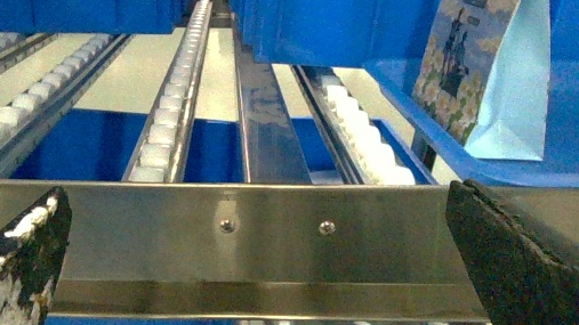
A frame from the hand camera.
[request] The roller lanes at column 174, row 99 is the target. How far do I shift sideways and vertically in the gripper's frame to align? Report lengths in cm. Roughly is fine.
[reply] Left 6 cm and down 17 cm.
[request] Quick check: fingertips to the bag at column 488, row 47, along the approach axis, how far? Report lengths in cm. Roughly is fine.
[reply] About 21 cm.
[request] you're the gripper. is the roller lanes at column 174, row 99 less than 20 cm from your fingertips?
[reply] No.
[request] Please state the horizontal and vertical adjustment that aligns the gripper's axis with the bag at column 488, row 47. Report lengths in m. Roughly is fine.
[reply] Right 0.17 m and down 0.06 m.
